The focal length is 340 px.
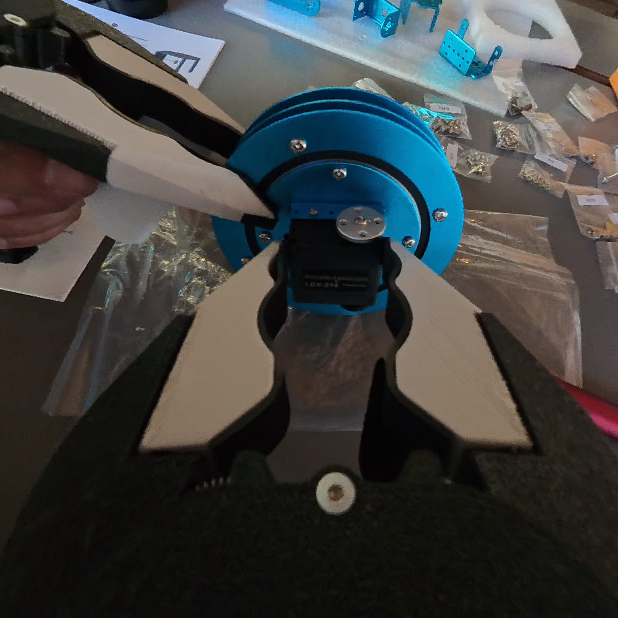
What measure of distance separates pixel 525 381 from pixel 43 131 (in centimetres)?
15.2

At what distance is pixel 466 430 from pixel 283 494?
0.04 m

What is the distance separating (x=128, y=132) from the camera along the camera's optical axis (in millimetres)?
124

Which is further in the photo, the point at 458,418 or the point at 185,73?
the point at 185,73

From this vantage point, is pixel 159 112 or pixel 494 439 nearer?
pixel 494 439

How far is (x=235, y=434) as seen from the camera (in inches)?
2.71

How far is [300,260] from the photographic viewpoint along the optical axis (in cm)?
14.1

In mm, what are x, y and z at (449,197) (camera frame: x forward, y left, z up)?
(138, -62, 49)

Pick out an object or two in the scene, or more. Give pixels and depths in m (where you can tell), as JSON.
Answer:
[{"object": "black servo", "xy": [329, 279], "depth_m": 0.146}, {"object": "blue disc assembly", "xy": [355, 143], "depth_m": 0.126}, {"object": "clear plastic bag", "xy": [517, 266]}, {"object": "silver horn", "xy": [361, 222], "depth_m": 0.133}]

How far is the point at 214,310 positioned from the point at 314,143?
0.08 metres

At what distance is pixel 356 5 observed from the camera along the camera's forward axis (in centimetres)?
32.5

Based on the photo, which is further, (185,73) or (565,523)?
(185,73)

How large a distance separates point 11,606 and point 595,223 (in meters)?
0.36

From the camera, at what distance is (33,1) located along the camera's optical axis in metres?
0.13

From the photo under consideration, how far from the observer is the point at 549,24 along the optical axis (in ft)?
1.14

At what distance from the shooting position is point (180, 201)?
13.6cm

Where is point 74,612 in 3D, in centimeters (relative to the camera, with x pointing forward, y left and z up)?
(4.7, 2.7, -3.6)

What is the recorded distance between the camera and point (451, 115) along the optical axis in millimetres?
294
